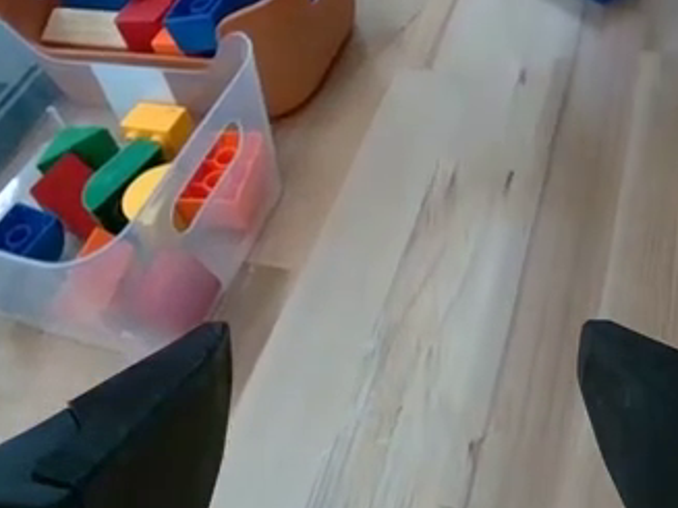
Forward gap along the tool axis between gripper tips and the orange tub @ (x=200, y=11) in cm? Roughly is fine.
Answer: 26 cm.
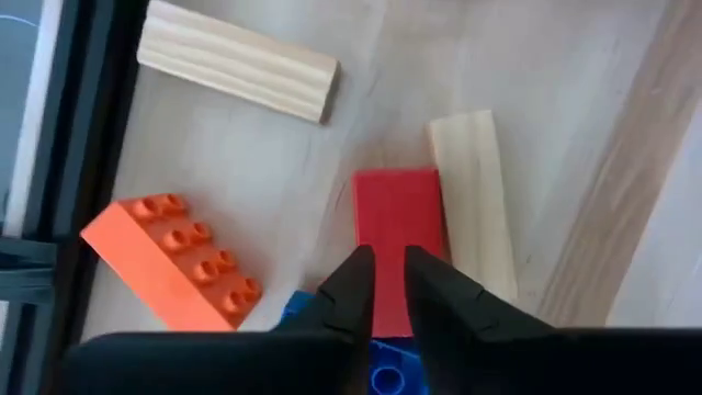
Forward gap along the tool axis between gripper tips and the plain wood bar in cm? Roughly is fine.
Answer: 3 cm.
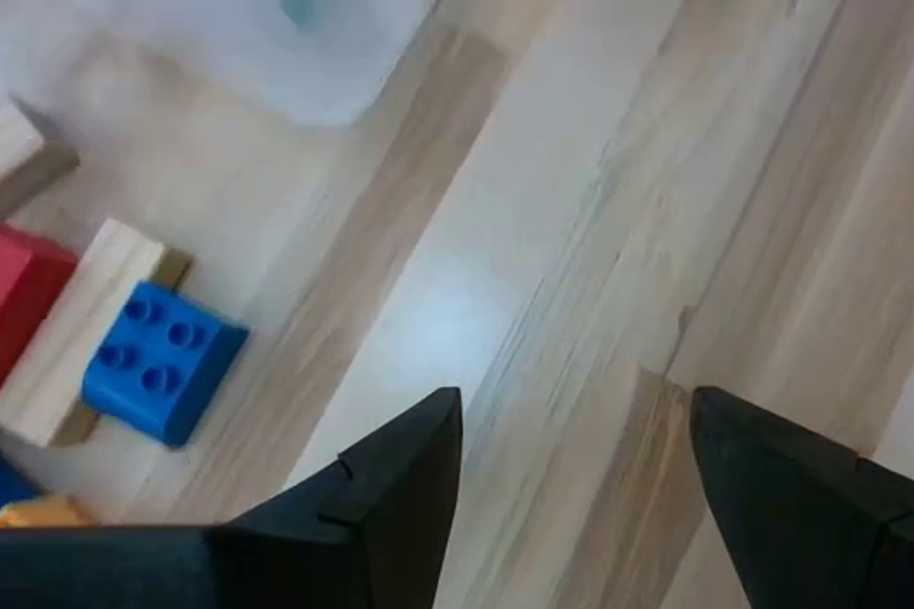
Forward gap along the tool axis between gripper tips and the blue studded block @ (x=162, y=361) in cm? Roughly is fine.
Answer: 7 cm.
